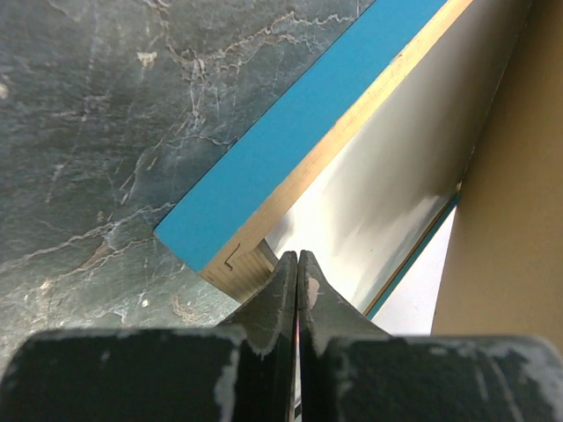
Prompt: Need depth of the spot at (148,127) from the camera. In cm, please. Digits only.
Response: 9

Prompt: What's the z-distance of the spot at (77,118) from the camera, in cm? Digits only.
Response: 7

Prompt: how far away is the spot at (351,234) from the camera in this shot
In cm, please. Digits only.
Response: 24

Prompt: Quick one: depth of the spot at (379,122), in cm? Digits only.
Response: 17

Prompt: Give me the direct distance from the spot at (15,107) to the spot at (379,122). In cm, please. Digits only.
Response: 14

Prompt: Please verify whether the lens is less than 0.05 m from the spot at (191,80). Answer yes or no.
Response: no

